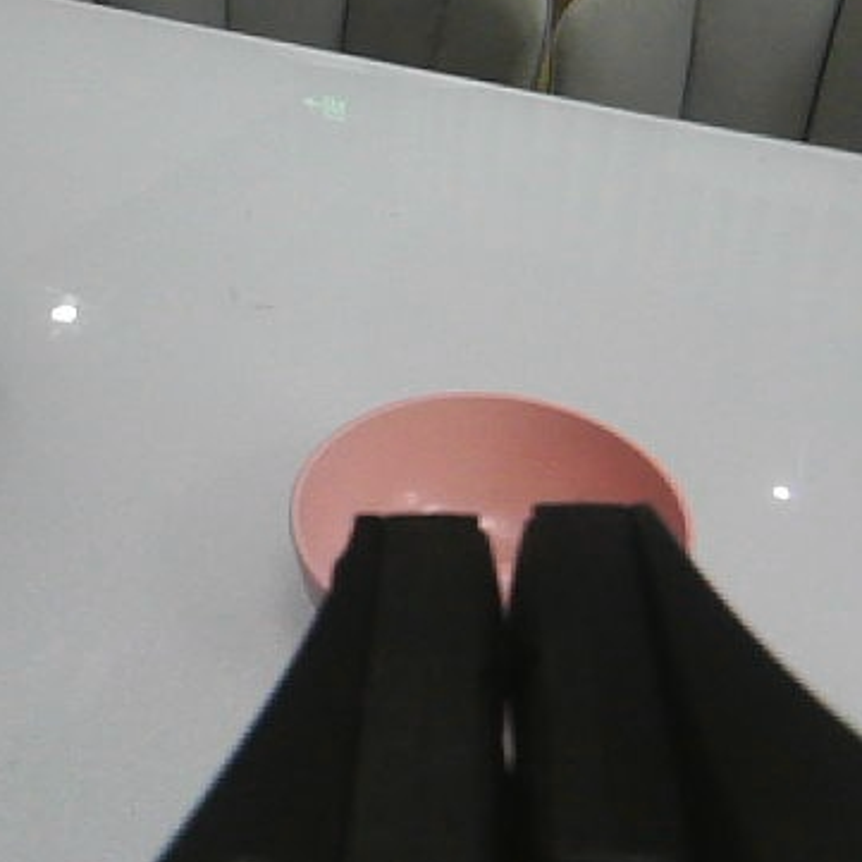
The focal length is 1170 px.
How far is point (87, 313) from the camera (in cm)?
58.8
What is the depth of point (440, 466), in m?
0.44
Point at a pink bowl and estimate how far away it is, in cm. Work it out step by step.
Position in the image: (488, 454)
Endpoints: (294, 496), (673, 486)
Apparent size = sqrt((673 - 294)^2 + (496 - 486)^2) = 379 px
Real size ≈ 13.4 cm
Distance from the camera = focal length * real size / apparent size = 1170 * 13.4 / 379 = 41.4 cm
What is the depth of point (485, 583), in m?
0.10
